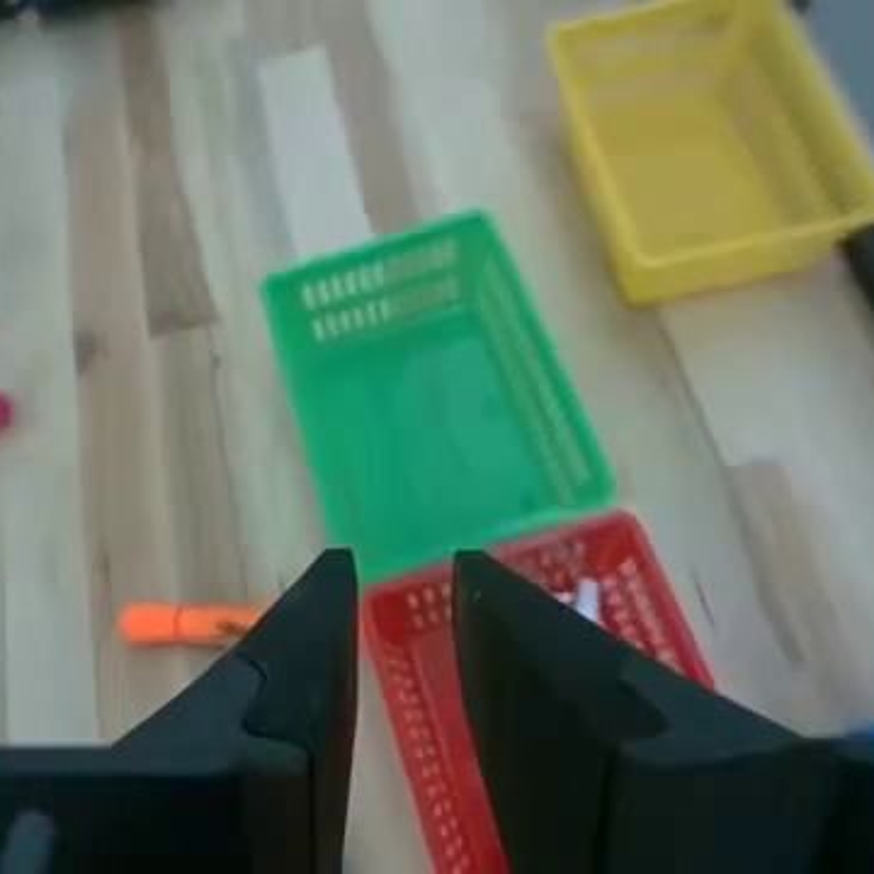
> Avoiding the yellow basket at <714, 142>: gripper up or down in frame?
down
> Hey, is the green basket at <435, 406> off to the right of your fingertips? Write 1 for yes and 0 for no.
1
> In the image, to move the orange marker at <185, 625> to the green basket at <435, 406>, is the direction down or up?
up
> left or right: which way does the yellow basket at <714, 142> go to reach the orange marker at <185, 625>?
left
